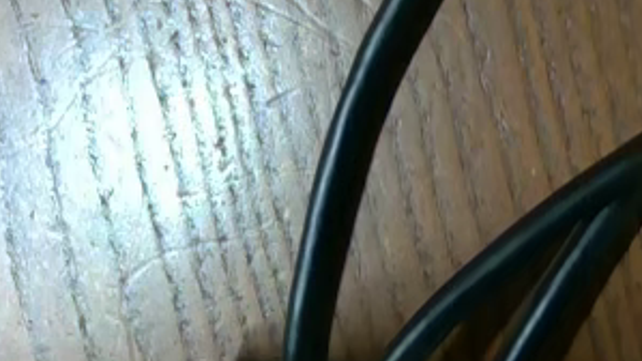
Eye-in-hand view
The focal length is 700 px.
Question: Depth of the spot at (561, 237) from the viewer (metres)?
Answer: Around 0.088m.

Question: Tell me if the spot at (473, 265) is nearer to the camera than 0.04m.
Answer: No.

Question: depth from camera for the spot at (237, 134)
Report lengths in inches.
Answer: Around 4.0in.

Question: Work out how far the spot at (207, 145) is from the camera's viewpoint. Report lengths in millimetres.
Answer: Around 103mm.

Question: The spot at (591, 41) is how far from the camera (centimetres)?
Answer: Around 8.5cm.

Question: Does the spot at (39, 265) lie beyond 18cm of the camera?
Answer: No.

